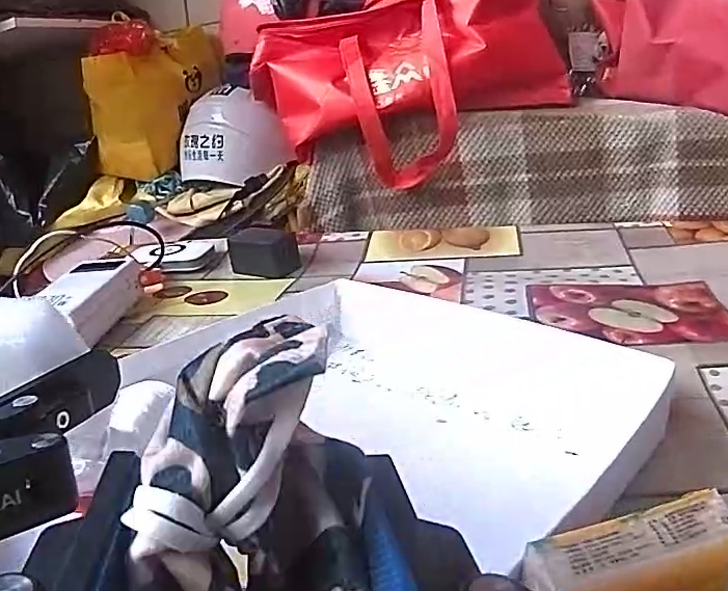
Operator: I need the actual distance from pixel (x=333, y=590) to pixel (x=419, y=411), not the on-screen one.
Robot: 258 mm.
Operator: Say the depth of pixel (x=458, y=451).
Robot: 312 mm.
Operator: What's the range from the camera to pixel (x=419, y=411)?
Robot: 351 mm.
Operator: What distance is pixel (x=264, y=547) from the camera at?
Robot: 98 mm.
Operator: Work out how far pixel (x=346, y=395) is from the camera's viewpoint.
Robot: 375 mm.
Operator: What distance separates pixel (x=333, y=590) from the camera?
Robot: 96 mm.
